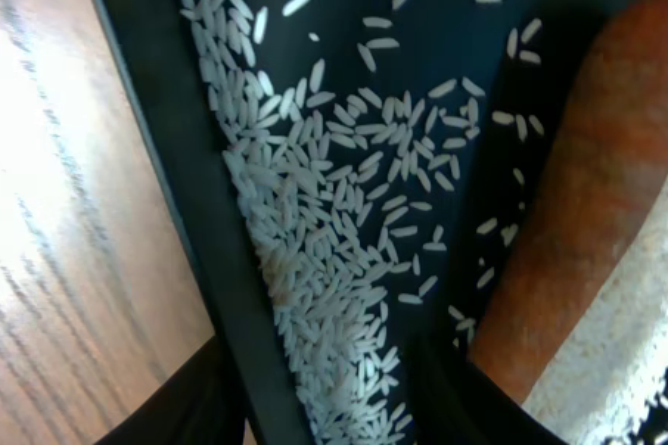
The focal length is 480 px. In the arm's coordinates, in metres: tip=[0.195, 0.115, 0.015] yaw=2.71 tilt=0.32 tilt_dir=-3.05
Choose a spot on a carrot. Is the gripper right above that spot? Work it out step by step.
Carrot: pixel (655, 59)
Going straight down, the gripper lands at: (292, 289)
Gap right in the picture ≈ 0.075 m
Gap up in the picture ≈ 0.055 m
Picture right, in the arm's axes = (cos(yaw), sin(yaw)) = (cos(2.71), sin(2.71)) = (-0.908, 0.418)
Picture up, in the arm's axes = (-sin(yaw), cos(yaw)) = (-0.418, -0.908)
Move = gap right × picture right + gap up × picture up = 0.075 × (-0.908, 0.418) + 0.055 × (-0.418, -0.908) = (-0.091, -0.019) m
New position = tip + move = (0.195, 0.115) + (-0.091, -0.019) = (0.104, 0.096) m
Length of the move = √((-0.091)² + (-0.019)²) = 0.093 m
Lined up (within 0.02 m)? 0.093 ≥ 0.02, so no
